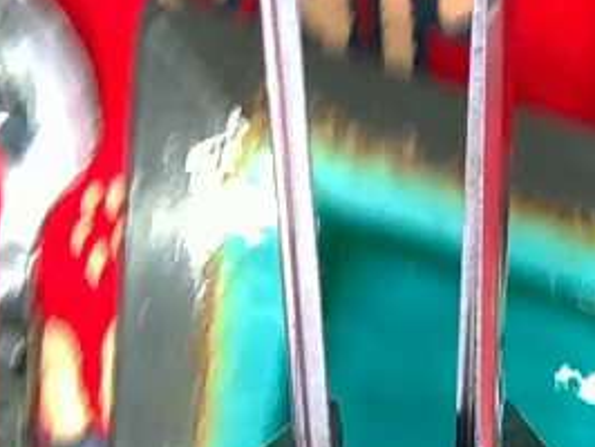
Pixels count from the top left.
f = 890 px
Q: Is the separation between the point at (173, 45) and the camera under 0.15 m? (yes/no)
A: No
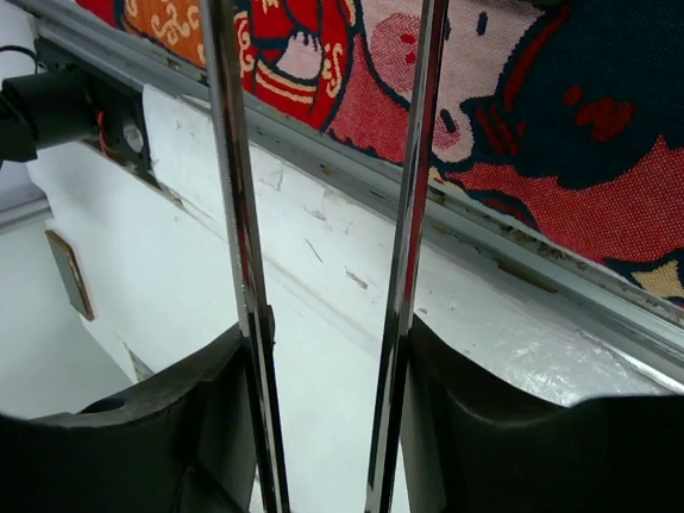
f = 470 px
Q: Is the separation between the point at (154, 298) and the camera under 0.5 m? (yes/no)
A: No
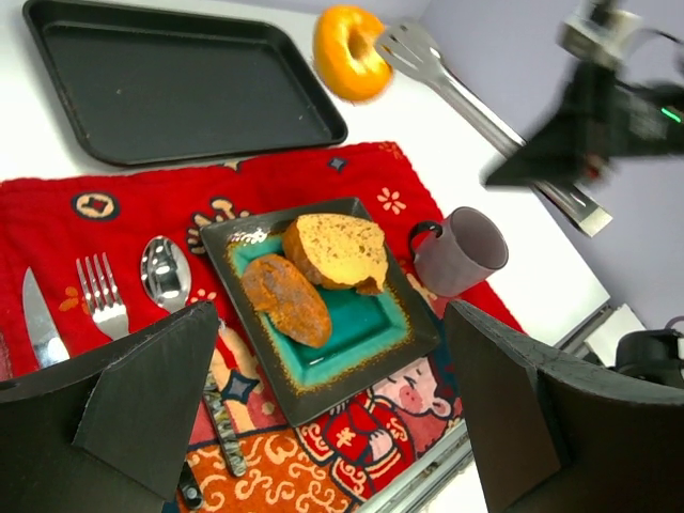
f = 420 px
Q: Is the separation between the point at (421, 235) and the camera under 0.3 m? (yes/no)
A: No
